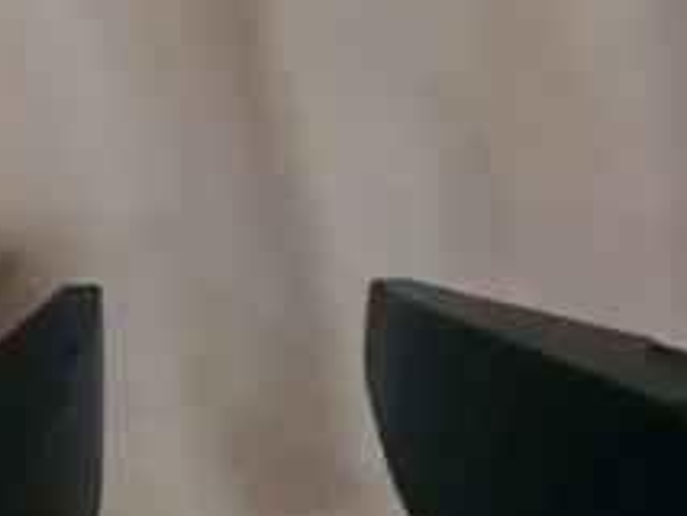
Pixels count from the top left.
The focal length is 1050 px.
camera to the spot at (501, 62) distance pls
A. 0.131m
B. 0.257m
B. 0.257m
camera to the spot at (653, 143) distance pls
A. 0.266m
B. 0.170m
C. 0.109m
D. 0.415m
A. 0.266m
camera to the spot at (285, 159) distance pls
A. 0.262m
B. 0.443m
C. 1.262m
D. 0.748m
A. 0.262m
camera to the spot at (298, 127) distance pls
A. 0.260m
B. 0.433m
A. 0.260m
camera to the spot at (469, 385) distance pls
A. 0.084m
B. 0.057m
A. 0.084m
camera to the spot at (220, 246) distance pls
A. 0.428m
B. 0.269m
B. 0.269m
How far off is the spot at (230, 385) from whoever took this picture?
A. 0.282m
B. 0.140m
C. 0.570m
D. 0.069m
A. 0.282m
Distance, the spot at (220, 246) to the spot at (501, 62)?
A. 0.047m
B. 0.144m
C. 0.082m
C. 0.082m
